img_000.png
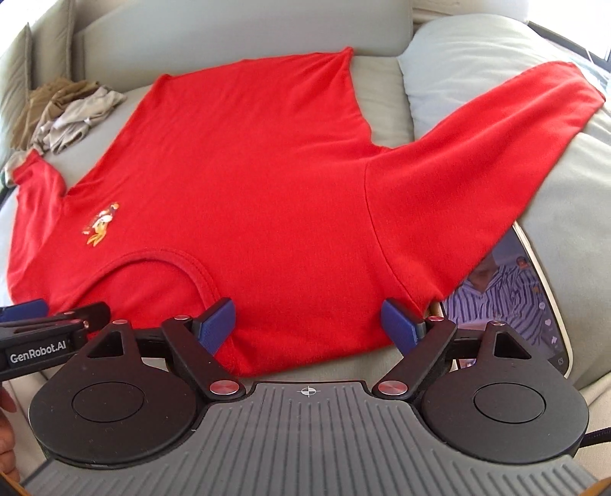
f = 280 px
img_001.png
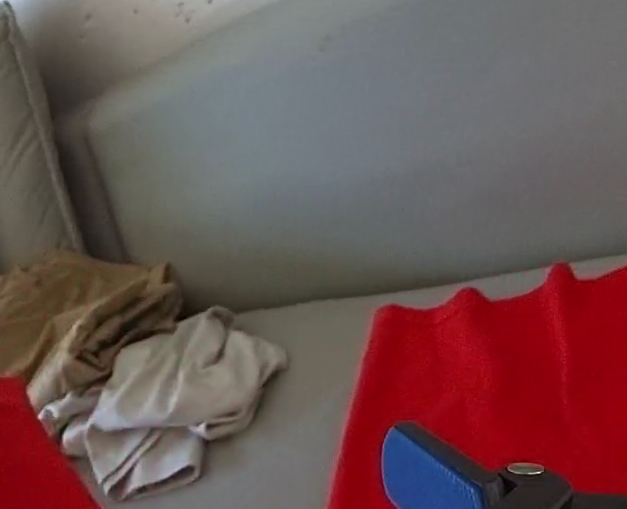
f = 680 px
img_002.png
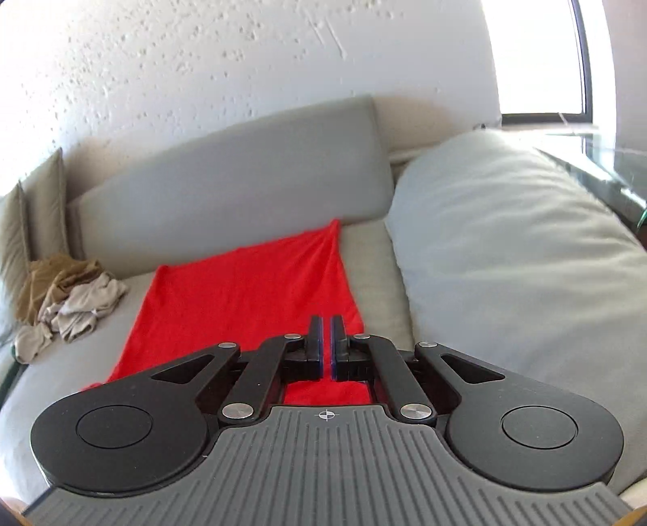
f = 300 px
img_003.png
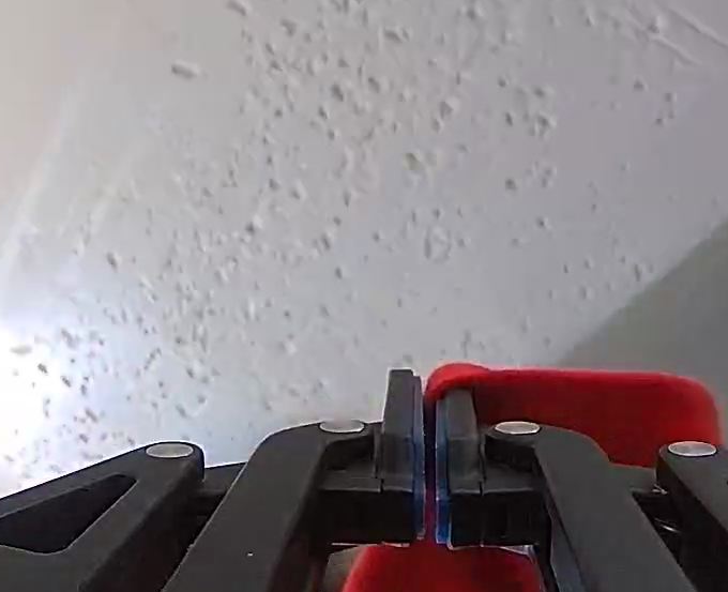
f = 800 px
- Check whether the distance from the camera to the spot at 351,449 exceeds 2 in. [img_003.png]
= yes
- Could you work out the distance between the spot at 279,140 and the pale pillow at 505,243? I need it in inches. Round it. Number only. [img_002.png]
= 18
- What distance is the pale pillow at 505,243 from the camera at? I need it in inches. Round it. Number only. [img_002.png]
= 11
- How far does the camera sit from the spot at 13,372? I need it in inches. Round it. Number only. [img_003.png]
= 53
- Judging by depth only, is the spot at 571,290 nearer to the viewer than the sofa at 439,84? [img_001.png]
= yes
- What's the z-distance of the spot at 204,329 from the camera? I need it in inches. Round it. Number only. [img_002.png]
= 15
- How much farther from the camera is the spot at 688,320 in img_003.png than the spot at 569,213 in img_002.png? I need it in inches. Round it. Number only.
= 18
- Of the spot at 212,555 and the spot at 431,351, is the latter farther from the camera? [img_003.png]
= yes
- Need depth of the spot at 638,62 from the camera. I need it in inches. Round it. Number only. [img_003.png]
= 28
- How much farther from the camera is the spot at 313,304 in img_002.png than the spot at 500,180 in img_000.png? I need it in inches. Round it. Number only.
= 8
